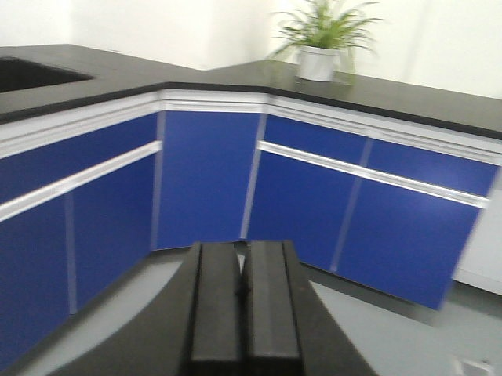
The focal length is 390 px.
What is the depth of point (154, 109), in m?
1.259
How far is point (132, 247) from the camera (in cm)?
135.9
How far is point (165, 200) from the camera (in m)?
1.439
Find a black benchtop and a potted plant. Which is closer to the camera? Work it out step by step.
Black benchtop: at (429, 111), depth: about 128.0 cm
Potted plant: at (325, 31), depth: about 155.2 cm
Compare the depths: 128.0 < 155.2
Closer to the camera: black benchtop
